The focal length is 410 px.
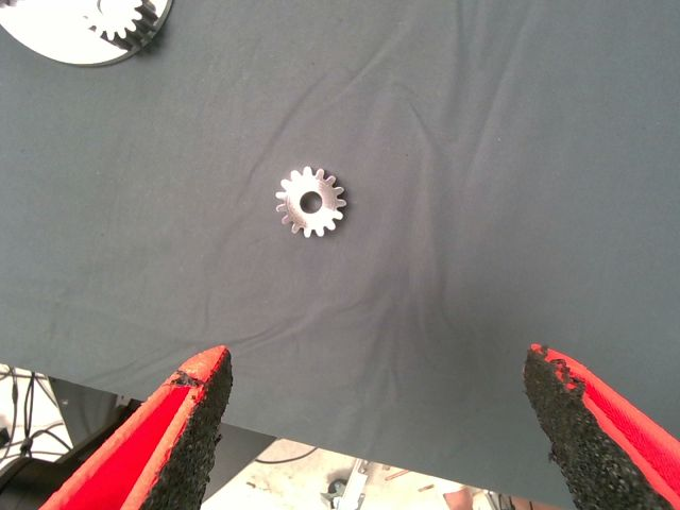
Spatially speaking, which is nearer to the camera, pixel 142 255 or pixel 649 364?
pixel 142 255

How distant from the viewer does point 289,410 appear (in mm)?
356

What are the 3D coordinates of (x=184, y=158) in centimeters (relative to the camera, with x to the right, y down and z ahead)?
(-12.5, -7.0, 31.4)

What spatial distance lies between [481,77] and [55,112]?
32.6cm

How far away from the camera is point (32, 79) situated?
0.985 ft

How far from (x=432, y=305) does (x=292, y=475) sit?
54.32 inches

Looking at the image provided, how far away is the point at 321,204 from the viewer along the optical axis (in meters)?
0.304

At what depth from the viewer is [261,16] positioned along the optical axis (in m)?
0.302

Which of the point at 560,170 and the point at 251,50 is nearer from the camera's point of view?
the point at 251,50

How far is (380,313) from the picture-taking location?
342mm

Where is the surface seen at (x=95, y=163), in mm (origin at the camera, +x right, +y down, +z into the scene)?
(-194, -66, 312)

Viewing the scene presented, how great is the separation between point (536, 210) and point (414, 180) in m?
0.105

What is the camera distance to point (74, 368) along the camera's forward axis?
34.1 cm

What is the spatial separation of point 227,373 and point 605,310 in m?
0.360

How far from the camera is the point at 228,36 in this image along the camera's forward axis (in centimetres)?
30.2

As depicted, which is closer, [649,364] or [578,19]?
[578,19]

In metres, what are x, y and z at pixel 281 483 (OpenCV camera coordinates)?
(-0.237, 0.849, 1.463)

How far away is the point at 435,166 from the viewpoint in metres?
0.324

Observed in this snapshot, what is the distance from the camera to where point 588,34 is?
311 millimetres

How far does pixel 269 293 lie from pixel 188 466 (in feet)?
0.869

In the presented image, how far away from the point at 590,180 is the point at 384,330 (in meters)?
0.210
